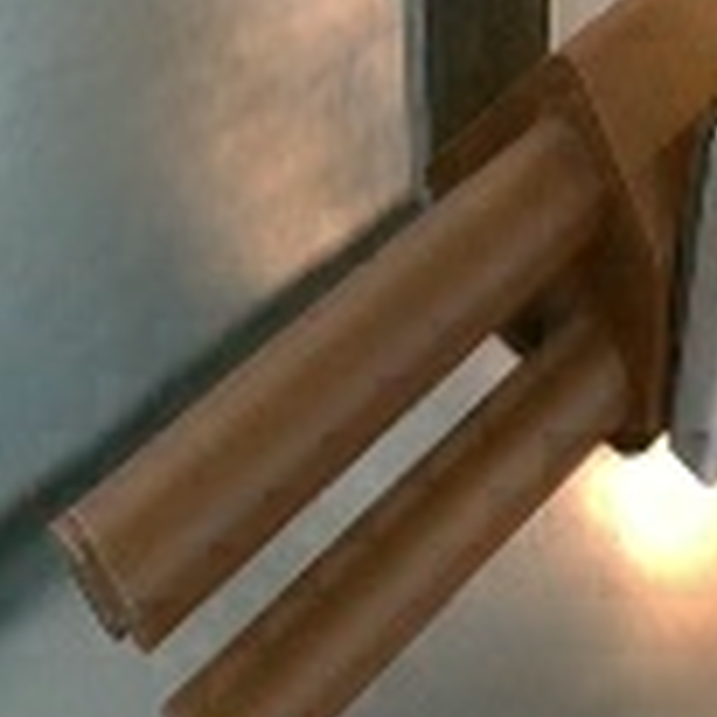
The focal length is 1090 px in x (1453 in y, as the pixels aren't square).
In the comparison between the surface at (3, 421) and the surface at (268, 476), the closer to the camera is the surface at (268, 476).
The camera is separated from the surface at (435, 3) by 0.145 meters.
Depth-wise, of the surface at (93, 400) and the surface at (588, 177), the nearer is the surface at (588, 177).
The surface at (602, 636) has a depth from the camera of 0.182 meters.
